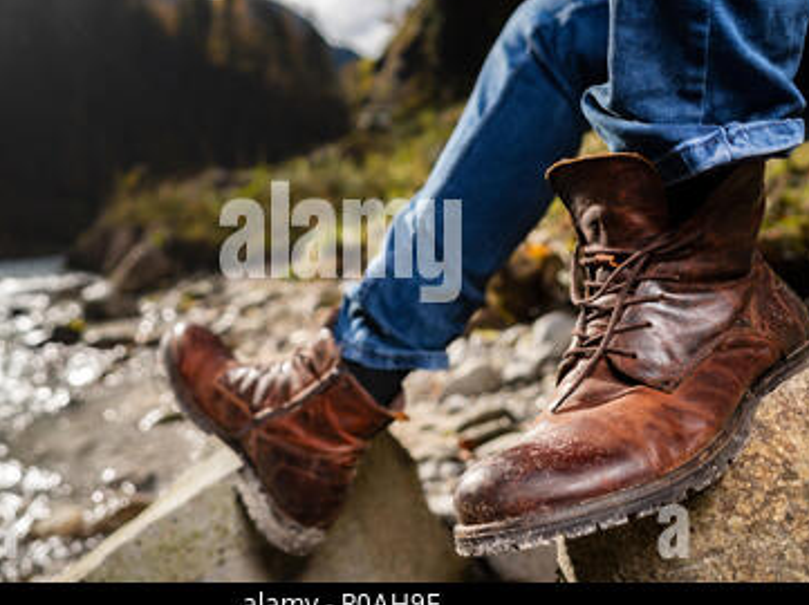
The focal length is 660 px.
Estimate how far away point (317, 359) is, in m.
0.663
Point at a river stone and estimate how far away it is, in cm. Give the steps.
Position in the image: (240, 550)
Edges: (61, 576), (438, 523)
Size in pixels = sqrt((438 - 61)^2 + (576 - 523)^2) = 381 px
Physical size ≈ 43.4 cm
Depth = focal length * physical size / size in pixels = 660 * 43.4 / 381 = 75.2 cm
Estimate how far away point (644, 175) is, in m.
0.455
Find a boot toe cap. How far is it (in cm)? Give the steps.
Position in the image: (541, 478)
Edges: (453, 498), (637, 460)
Size in pixels = sqrt((637 - 453)^2 + (498 - 460)^2) = 188 px
Physical size ≈ 12.1 cm
Depth = focal length * physical size / size in pixels = 660 * 12.1 / 188 = 42.5 cm
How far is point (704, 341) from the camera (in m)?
0.469
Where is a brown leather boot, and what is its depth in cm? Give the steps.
Position in the image: (644, 361)
Edges: (545, 541), (751, 164)
Size in pixels = sqrt((751 - 545)^2 + (541 - 164)^2) = 430 px
Physical size ≈ 30.5 cm
Depth = focal length * physical size / size in pixels = 660 * 30.5 / 430 = 46.8 cm
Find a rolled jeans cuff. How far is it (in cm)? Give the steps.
Position in the image: (731, 146)
Edges: (657, 166), (805, 128)
Size in pixels = sqrt((805 - 657)^2 + (166 - 128)^2) = 153 px
Physical size ≈ 10.0 cm
Depth = focal length * physical size / size in pixels = 660 * 10.0 / 153 = 43.1 cm
